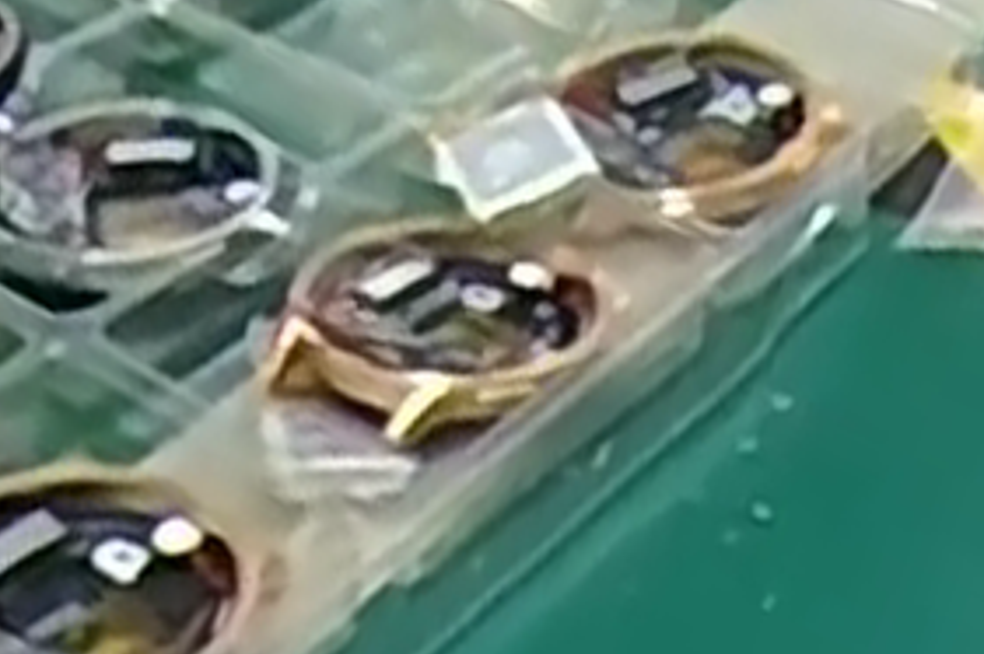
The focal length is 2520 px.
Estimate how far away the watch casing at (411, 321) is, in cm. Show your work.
Edge pixels: (271, 340), (596, 340)
Physical size ≈ 4.6 cm
Size in pixels = 596 - 271 = 325 px
Distance = focal length · physical size / size in pixels = 2520 · 4.6 / 325 = 35.7 cm
